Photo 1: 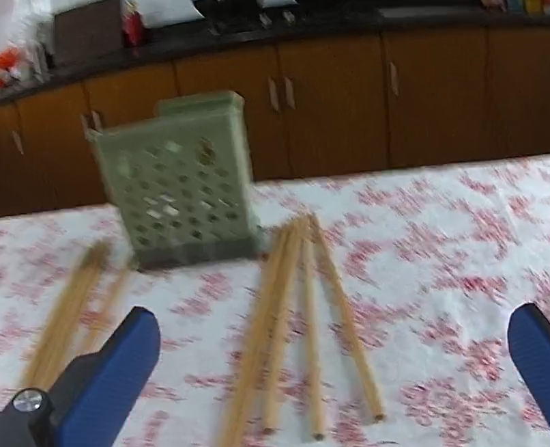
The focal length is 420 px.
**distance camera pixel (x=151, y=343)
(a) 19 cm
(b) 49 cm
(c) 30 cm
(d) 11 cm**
d

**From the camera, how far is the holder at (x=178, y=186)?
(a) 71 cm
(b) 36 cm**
b

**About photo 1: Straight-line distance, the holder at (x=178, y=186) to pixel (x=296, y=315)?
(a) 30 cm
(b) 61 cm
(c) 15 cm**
c

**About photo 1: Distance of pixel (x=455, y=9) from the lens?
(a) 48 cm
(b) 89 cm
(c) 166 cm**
c

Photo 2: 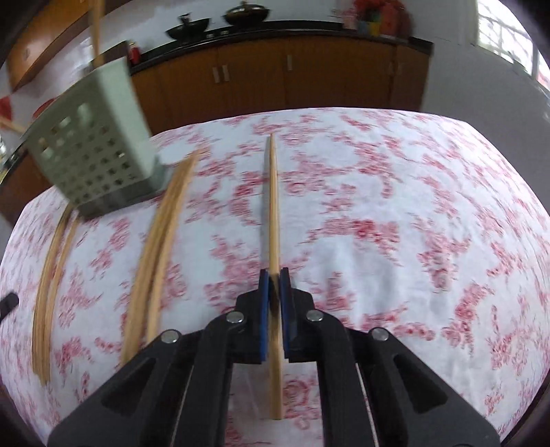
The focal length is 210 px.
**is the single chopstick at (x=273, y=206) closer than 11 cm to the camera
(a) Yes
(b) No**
b

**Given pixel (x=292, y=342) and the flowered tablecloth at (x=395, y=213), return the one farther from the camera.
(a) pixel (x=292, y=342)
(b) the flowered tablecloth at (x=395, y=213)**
b

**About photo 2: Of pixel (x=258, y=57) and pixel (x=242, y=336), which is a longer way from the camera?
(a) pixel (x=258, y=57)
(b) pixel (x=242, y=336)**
a

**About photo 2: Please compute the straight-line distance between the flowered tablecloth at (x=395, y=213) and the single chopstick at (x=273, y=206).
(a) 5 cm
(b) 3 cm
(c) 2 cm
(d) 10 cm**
d

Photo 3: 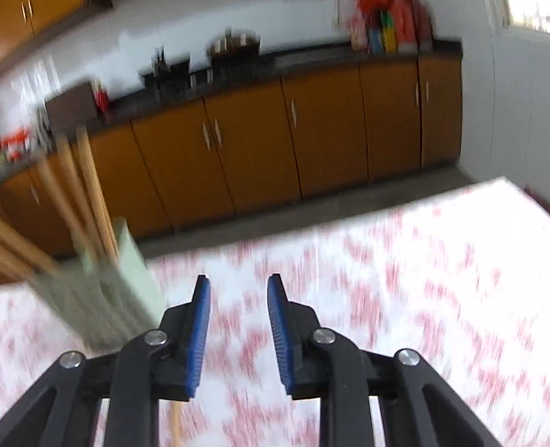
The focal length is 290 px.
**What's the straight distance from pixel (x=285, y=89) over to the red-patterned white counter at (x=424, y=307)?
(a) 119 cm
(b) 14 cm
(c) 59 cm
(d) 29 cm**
a

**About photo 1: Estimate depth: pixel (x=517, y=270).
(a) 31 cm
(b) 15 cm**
a

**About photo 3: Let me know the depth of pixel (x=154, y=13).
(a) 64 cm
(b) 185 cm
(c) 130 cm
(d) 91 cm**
c

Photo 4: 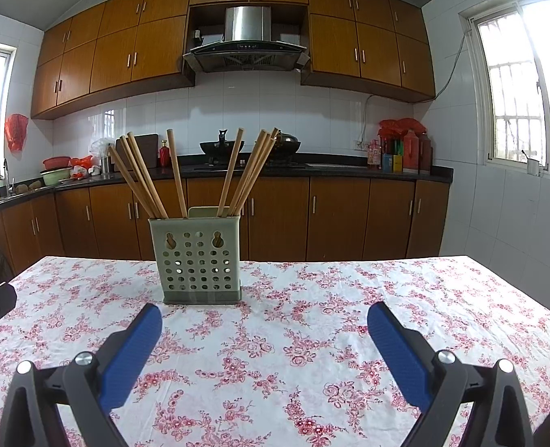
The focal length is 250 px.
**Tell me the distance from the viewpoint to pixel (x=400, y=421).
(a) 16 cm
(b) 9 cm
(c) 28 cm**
a

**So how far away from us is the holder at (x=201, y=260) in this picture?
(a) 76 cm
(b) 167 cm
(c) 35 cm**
c

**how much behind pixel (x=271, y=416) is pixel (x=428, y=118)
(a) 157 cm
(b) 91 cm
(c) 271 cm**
a

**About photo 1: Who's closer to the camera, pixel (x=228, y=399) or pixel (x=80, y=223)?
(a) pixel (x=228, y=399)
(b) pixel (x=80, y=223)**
a

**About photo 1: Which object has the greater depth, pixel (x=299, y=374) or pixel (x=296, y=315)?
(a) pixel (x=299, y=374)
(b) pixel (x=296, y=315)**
b

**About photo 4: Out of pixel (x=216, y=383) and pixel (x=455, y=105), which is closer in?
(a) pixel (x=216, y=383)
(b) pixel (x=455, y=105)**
a

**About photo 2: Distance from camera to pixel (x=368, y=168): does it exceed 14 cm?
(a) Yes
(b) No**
a

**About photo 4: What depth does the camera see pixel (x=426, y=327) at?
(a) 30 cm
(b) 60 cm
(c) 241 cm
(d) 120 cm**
a

